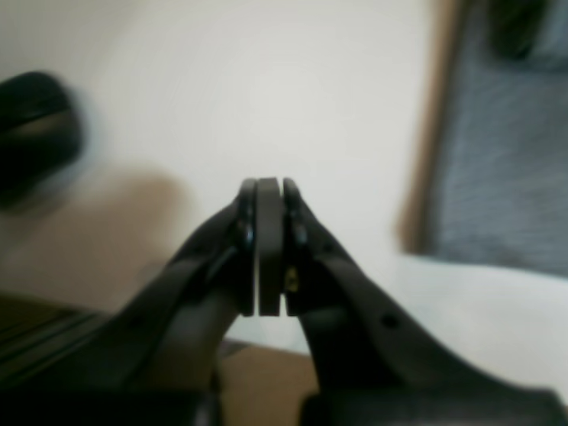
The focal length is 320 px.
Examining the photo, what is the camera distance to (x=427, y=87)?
17.6cm

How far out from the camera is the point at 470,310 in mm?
181

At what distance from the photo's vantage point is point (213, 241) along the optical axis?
0.09 meters

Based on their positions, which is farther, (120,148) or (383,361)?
(120,148)

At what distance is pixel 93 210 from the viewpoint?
21.9 cm

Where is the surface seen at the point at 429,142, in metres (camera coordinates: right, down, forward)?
(0.078, -0.038, 0.177)

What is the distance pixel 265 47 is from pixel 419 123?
0.317 ft

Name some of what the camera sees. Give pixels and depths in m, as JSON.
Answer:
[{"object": "t-shirt", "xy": [531, 177], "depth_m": 0.170}, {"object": "bare table", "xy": [265, 89], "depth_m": 0.189}]

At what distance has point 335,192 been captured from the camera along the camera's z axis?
18.8 cm

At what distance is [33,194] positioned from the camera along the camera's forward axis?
8.95 inches

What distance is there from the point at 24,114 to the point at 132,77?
0.230 feet

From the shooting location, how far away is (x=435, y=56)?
17.5 cm

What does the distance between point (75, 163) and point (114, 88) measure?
0.06 metres

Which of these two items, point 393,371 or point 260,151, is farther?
point 260,151

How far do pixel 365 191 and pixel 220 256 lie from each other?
0.12 metres

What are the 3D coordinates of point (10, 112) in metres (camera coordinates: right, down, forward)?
(-0.170, -0.063, 0.189)

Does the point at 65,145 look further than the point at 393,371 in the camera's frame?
Yes

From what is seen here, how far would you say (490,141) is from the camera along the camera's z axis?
17.2 centimetres
